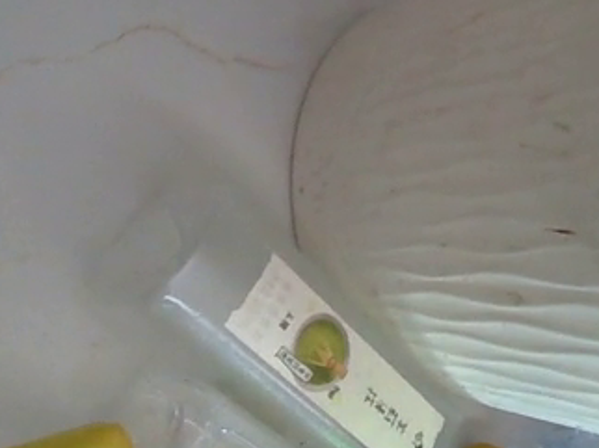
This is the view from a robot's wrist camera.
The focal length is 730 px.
Kindly provide the distance between pixel column 304, row 290 and pixel column 287, row 95. Use cm.

Roughly 11cm in a straight line.

Need depth of pixel column 304, row 290 from the camera. Use cm.

Roughly 28cm from the viewpoint.

Need depth of pixel column 110, row 259 from the camera. Use cm.

The depth is 30cm.

What depth does the camera see pixel column 402, row 331 at (cm)?

Its depth is about 32cm.

Which object has the greater depth, pixel column 287, row 95 or pixel column 354, row 368?

The more distant is pixel column 287, row 95.

